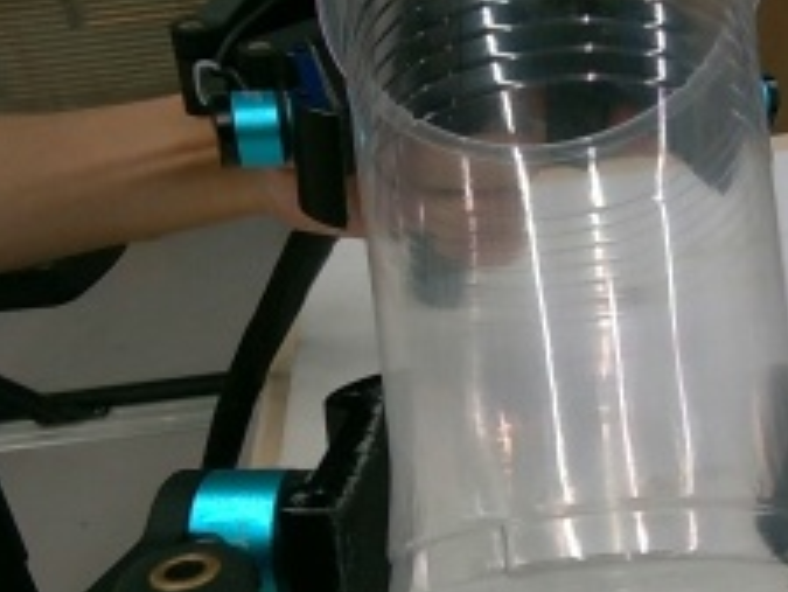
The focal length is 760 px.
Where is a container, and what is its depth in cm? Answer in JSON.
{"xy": [600, 432], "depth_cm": 7.7}
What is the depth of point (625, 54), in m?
0.082
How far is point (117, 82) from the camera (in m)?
2.183
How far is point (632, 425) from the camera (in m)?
0.077
